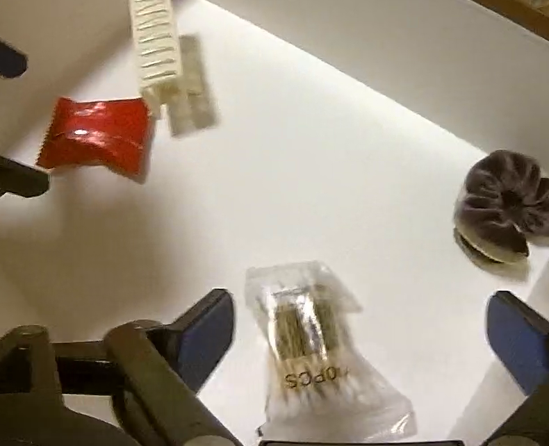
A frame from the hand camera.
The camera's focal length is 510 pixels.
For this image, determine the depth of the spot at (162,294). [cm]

approximately 27.9 cm

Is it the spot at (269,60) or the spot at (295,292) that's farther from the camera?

the spot at (269,60)

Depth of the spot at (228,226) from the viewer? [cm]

approximately 29.2 cm

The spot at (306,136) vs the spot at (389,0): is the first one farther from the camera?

yes

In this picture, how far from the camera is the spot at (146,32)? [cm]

approximately 30.2 cm

